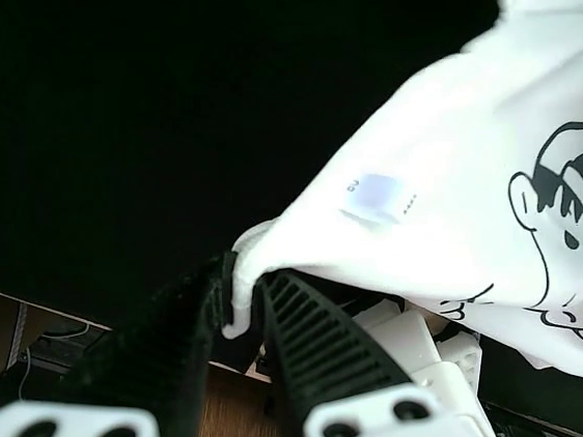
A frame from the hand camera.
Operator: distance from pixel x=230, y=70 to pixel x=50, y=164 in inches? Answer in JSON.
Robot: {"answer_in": 4.4}
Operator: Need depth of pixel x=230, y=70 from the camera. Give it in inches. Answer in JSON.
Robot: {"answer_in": 8.6}
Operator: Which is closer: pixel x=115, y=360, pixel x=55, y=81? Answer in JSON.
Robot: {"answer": "pixel x=115, y=360"}
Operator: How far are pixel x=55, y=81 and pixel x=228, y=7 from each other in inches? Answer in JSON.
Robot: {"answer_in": 3.7}
